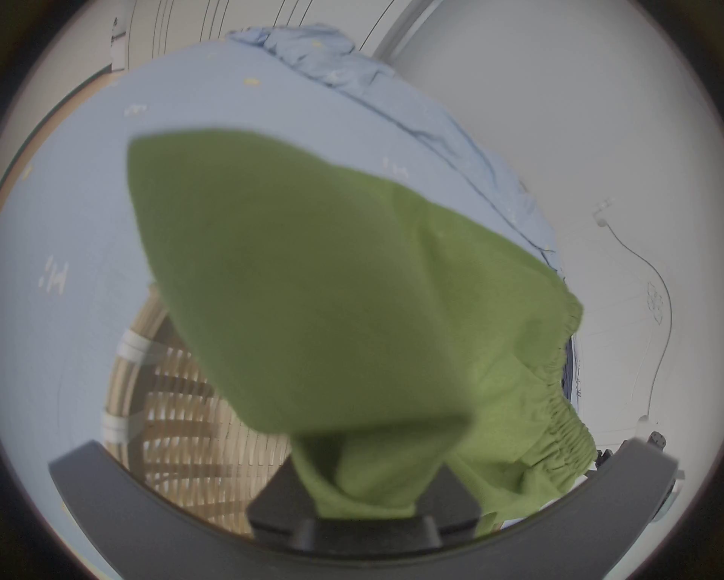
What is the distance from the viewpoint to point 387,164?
26.1 centimetres

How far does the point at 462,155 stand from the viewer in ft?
1.35

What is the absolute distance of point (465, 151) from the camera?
0.41 m

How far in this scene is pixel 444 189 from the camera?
0.33m

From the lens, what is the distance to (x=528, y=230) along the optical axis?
0.55 m

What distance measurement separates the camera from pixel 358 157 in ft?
0.77

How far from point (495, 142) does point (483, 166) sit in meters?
1.13

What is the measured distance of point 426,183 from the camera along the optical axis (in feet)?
0.98

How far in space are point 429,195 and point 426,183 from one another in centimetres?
3.0

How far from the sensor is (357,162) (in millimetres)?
229

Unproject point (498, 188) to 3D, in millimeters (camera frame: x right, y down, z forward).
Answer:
(406, -303, 468)

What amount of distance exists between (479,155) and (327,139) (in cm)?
47.2

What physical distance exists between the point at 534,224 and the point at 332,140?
781 mm

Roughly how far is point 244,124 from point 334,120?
0.463ft

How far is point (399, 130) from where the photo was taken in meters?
0.34

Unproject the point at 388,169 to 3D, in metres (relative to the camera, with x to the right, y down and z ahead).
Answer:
(0.039, -0.176, 0.257)

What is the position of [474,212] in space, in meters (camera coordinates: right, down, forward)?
(0.242, -0.166, 0.368)

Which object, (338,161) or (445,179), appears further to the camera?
(445,179)

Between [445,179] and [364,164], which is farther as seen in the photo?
[445,179]

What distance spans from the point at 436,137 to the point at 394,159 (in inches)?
8.55
